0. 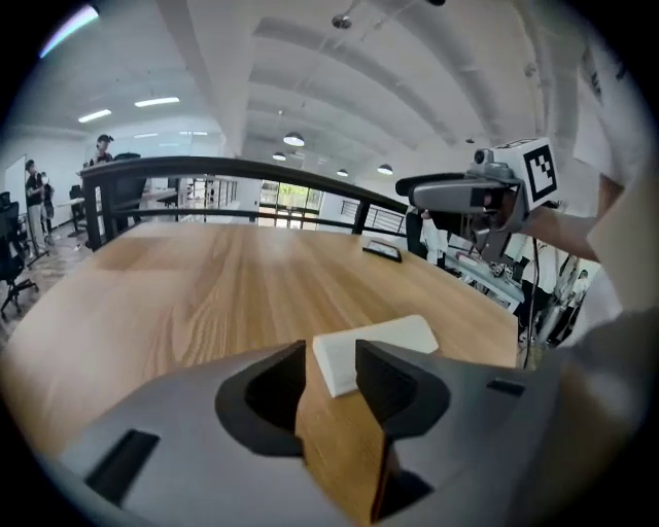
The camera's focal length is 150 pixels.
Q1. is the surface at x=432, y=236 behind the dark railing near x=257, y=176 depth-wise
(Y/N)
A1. Y

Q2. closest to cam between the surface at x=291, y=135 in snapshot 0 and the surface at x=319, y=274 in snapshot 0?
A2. the surface at x=319, y=274 in snapshot 0

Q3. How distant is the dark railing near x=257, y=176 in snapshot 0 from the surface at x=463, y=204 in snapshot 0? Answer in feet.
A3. around 2.4 feet

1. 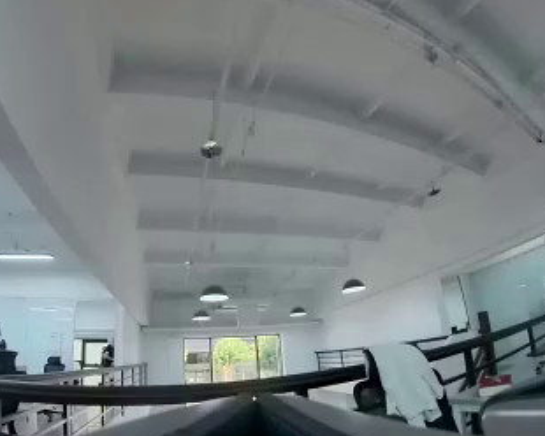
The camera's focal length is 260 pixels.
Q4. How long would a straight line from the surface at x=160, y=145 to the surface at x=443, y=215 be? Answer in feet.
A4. around 17.1 feet

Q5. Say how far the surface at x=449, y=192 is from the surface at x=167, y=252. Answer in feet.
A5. around 19.5 feet

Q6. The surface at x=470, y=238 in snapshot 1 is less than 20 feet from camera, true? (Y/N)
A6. Y

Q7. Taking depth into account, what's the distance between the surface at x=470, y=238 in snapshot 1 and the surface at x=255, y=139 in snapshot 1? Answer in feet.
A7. around 14.1 feet

